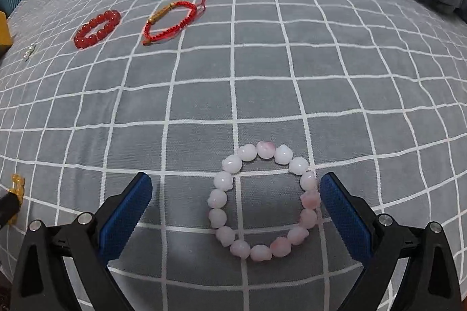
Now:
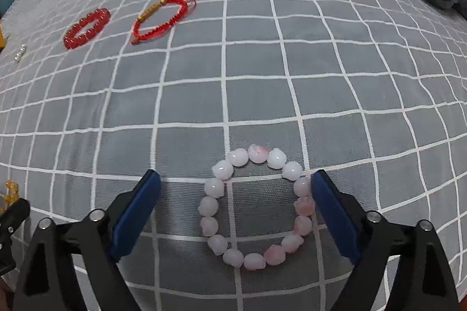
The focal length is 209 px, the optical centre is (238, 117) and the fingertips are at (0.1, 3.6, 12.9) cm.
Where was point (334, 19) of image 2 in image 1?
[337, 24]
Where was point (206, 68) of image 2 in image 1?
[215, 69]
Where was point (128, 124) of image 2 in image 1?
[139, 120]
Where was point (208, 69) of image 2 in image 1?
[217, 70]
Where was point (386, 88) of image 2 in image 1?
[387, 90]
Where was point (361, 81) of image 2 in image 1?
[363, 83]
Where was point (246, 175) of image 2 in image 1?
[254, 170]
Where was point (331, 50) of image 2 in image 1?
[334, 54]
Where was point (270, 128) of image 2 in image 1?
[276, 125]
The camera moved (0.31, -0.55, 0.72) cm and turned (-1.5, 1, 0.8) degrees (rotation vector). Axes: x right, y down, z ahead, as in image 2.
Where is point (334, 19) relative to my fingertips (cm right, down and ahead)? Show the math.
In image 1: (337, 24)
Lens distortion: too large to triangulate
Depth by eye: about 18.2 cm
Right of the camera: about 9.9 cm
Down from the camera: about -10.1 cm
From the fingertips = (right, down, depth) - fingertips = (9.9, -10.1, 18.2) - (0.1, 3.6, 12.9) = (9.8, -13.7, 5.3) cm
Between the fingers? no
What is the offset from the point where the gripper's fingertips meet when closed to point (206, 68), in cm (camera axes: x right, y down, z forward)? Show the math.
In image 1: (215, 69)
Lens distortion: small
Corrected for the turn = (215, 69) rotated by (1.5, -1, -0.8) degrees = (210, 63)
Shift in y = 63 - 68 = -5 px, too small to triangulate
Depth by eye: about 15.7 cm
Right of the camera: about -2.5 cm
Down from the camera: about -3.8 cm
From the fingertips = (right, down, depth) - fingertips = (-2.5, -3.8, 15.7) - (0.1, 3.6, 12.9) = (-2.6, -7.4, 2.8) cm
Between the fingers? no
